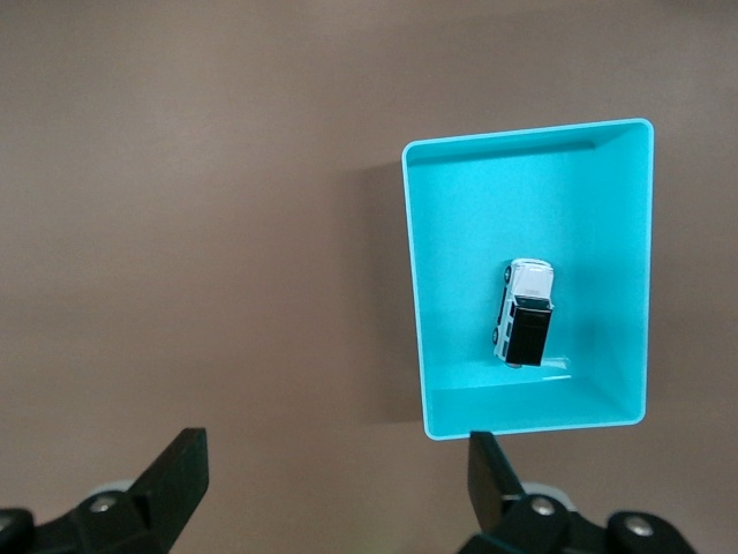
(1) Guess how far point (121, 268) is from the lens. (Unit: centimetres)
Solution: Around 56.2cm
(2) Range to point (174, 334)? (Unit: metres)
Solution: Around 0.579m
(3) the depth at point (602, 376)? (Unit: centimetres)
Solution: Around 55.4cm
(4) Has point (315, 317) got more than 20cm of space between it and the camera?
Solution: Yes
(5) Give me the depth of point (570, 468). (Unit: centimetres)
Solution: Around 60.7cm
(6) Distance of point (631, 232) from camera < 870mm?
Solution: Yes
